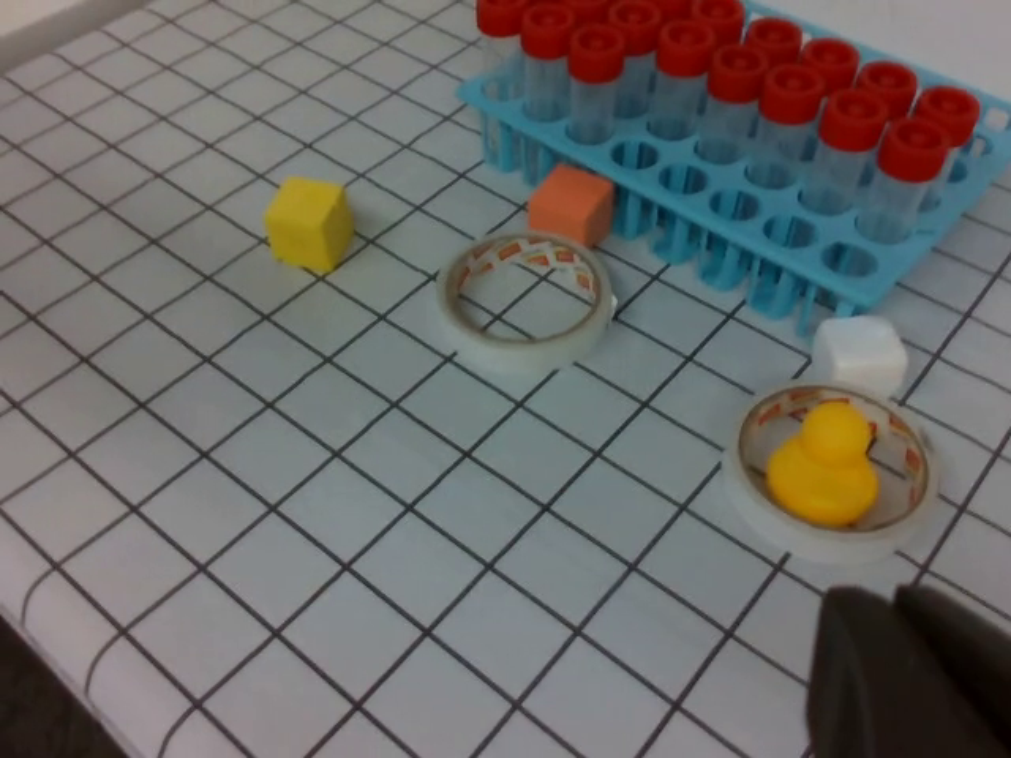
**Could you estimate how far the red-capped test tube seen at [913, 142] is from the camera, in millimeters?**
That's 440 millimeters.

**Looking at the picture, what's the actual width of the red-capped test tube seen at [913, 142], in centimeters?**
2.4 centimeters

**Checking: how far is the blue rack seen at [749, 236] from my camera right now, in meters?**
I'd say 0.473 meters.

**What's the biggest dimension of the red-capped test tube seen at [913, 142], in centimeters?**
6.0 centimeters, roughly.

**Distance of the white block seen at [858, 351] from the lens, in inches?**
Close to 17.9 inches.

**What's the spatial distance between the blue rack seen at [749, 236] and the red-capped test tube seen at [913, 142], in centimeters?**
Around 8.2 centimeters.

